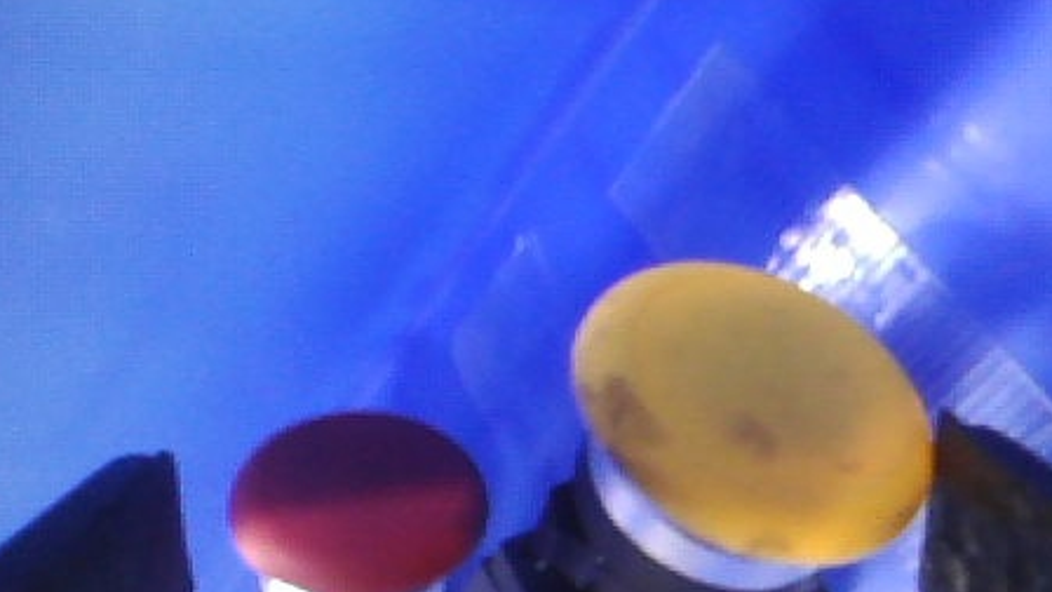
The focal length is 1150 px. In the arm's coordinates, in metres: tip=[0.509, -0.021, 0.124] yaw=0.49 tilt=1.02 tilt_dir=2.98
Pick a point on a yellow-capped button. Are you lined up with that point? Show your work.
Yellow-capped button: pixel (764, 419)
Where the gripper would land if it went straight down: (634, 521)
Error right in the picture ≈ 0.011 m
Error up in the picture ≈ 0.010 m
Picture right, in the arm's axes = (cos(yaw), sin(yaw)) = (cos(0.49), sin(0.49)) = (0.882, 0.471)
Picture up, in the arm's axes = (-sin(yaw), cos(yaw)) = (-0.471, 0.882)
Move = error right · picture right + error up · picture up = 0.011 · (0.882, 0.471) + 0.010 · (-0.471, 0.882) = (0.005, 0.014) m
New position = tip + move = (0.509, -0.021) + (0.005, 0.014) = (0.514, -0.007) m
Length of the move = √(0.005² + 0.014²) = 0.015 m
Lined up (within 0.02 m)? 0.015 < 0.02, so yes
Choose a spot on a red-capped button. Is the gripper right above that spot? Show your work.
Red-capped button: pixel (358, 508)
Where the gripper would land if it went straight down: (634, 521)
Error right in the picture ≈ -0.062 m
Error up in the picture ≈ -0.001 m
Picture right, in the arm's axes = (cos(yaw), sin(yaw)) = (cos(0.49), sin(0.49)) = (0.882, 0.471)
Picture up, in the arm's axes = (-sin(yaw), cos(yaw)) = (-0.471, 0.882)
Move = error right · picture right + error up · picture up = -0.062 · (0.882, 0.471) + (-0.001) · (-0.471, 0.882) = (-0.054, -0.030) m
New position = tip + move = (0.509, -0.021) + (-0.054, -0.030) = (0.455, -0.051) m
Length of the move = √((-0.054)² + (-0.030)²) = 0.062 m
Lined up (within 0.02 m)? 0.062 ≥ 0.02, so no
